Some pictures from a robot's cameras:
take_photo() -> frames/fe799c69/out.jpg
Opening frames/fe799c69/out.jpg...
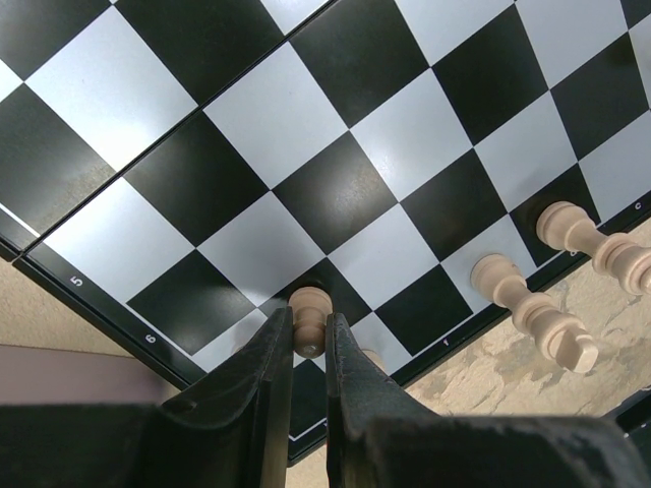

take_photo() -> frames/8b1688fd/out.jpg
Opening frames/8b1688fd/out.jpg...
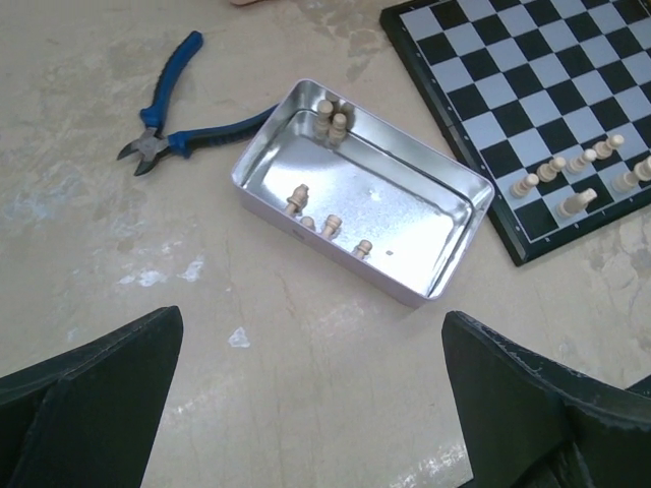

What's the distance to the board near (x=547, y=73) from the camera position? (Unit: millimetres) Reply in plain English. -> Somewhere near 429 millimetres.
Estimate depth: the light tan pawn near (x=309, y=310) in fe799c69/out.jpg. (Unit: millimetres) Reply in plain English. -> Around 148 millimetres.
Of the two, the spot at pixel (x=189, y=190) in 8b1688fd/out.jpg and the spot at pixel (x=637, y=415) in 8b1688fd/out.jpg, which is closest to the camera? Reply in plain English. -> Should be the spot at pixel (x=637, y=415) in 8b1688fd/out.jpg.
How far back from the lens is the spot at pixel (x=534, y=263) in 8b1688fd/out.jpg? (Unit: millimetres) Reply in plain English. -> That's 395 millimetres.
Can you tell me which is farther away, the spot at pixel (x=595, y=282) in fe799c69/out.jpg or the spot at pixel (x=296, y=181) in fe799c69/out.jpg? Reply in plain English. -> I'd go with the spot at pixel (x=595, y=282) in fe799c69/out.jpg.
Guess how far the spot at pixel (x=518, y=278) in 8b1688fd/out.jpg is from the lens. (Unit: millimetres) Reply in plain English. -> The depth is 391 millimetres.
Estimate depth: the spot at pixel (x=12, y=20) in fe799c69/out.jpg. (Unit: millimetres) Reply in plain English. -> Estimated at 111 millimetres.
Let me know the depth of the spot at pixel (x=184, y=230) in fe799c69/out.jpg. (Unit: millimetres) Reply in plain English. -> Somewhere near 143 millimetres.
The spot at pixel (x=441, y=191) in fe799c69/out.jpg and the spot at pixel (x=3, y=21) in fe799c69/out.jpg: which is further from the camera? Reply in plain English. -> The spot at pixel (x=441, y=191) in fe799c69/out.jpg is the more distant one.
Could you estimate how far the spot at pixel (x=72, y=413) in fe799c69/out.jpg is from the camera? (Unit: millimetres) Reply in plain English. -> The camera is 33 millimetres from the spot at pixel (x=72, y=413) in fe799c69/out.jpg.
